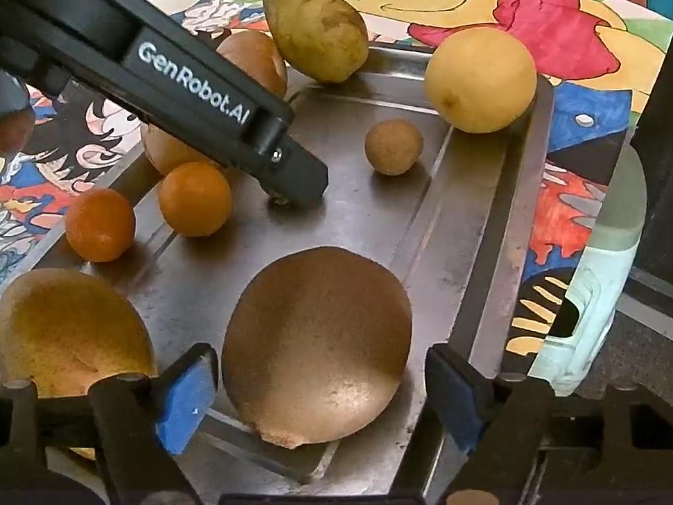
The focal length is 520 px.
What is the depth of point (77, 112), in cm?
31.6
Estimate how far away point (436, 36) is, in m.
0.36
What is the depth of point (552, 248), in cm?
20.9
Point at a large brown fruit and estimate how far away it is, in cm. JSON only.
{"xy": [315, 341], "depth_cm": 12.3}
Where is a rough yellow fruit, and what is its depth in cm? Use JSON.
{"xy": [64, 327], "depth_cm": 14.0}
